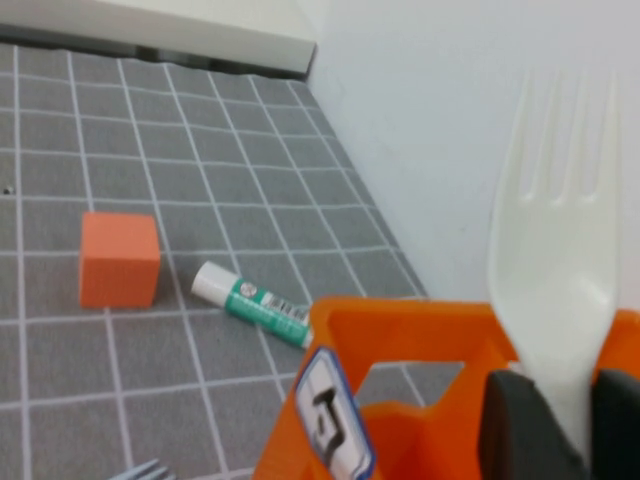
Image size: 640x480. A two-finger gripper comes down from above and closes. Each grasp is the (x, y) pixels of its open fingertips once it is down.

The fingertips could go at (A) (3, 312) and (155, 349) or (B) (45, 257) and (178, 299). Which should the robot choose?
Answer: B

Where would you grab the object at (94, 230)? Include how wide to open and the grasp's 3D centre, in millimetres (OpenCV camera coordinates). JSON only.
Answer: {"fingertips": [[54, 271], [169, 274]], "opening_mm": 60, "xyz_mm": [-113, 11, 339]}

